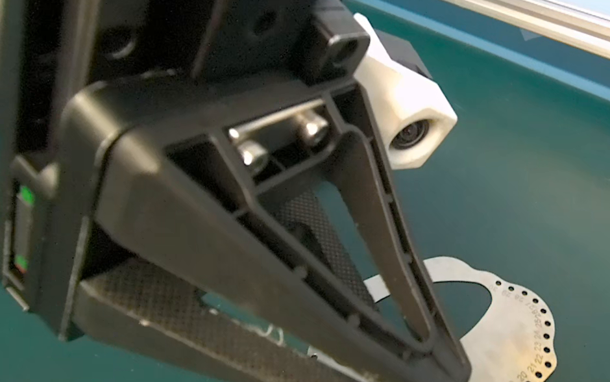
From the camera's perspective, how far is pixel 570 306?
260 mm

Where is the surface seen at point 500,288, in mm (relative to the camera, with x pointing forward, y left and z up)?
(281, -137, -64)

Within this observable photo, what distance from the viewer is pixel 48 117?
104 mm

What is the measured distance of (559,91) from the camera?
1.531ft

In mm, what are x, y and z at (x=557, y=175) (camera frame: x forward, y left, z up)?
(360, -232, 15)

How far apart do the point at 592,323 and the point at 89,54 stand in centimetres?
29.4

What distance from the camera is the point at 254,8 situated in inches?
3.74

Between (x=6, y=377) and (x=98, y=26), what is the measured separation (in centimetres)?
27.4

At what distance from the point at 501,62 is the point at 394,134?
1.592ft

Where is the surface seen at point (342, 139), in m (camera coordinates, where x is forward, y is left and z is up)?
(0.118, -0.011, 0.013)

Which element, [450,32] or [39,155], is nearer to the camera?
[39,155]

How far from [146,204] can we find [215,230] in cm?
1.3

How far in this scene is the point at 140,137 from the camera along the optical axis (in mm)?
90

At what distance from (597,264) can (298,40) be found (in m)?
0.287

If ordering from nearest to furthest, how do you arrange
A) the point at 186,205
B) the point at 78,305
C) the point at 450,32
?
1. the point at 186,205
2. the point at 78,305
3. the point at 450,32

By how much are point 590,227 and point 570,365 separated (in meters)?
0.128

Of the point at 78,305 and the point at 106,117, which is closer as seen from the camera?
the point at 106,117

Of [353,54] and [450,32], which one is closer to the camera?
[353,54]

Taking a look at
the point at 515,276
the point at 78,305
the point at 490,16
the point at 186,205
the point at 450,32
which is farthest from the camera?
the point at 450,32

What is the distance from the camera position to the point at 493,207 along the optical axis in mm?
342

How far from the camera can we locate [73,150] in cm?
9.6

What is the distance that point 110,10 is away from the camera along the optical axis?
0.089m

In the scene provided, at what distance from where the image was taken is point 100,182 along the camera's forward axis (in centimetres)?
9.6
